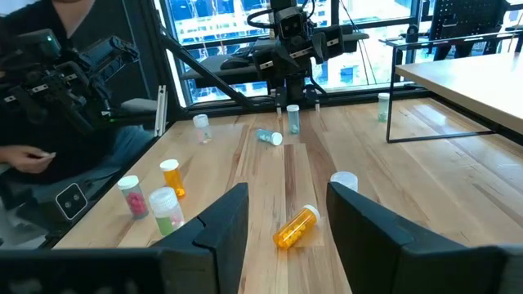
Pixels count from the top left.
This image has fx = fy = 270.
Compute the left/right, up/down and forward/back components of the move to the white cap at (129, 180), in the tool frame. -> left: 20.3 cm, down: 11.7 cm, forward: 23.3 cm
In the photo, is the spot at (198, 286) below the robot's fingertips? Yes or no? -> yes
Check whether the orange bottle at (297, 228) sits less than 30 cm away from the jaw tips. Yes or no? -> yes
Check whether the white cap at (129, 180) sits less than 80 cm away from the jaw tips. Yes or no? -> yes
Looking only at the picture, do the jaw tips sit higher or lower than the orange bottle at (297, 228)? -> higher
